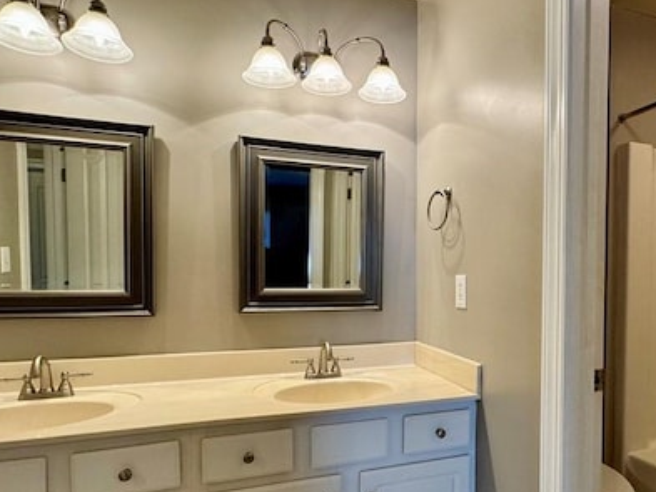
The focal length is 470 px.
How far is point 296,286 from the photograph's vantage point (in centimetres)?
196

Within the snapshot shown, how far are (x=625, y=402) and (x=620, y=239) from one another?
76cm

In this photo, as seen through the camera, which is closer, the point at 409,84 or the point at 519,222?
the point at 519,222

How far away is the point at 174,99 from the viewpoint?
6.30 ft

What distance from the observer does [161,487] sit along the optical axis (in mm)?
1348

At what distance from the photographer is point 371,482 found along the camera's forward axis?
146 cm

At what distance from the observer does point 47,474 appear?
1295mm

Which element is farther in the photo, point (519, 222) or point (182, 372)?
point (182, 372)

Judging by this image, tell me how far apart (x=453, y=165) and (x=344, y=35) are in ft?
2.49

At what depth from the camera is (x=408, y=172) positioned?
2.10m

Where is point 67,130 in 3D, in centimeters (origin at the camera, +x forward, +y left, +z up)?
(182, 86, 38)

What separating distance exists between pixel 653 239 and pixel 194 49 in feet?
7.04

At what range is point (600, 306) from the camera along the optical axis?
1140mm

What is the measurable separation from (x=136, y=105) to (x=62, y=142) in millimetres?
272

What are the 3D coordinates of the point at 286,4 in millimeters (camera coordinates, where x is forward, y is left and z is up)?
(2037, 144, 957)

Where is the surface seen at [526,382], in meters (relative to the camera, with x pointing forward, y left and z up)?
(1.29, -0.59, -0.40)

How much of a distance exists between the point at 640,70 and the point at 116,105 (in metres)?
2.32

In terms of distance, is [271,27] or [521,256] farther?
[271,27]

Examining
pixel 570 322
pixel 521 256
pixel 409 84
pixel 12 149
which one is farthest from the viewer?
pixel 409 84

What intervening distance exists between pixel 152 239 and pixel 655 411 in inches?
91.9

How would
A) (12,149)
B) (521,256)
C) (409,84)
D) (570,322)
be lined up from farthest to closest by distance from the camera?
(409,84) > (12,149) > (521,256) > (570,322)

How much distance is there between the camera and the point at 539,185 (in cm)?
126

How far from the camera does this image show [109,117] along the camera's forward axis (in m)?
1.86
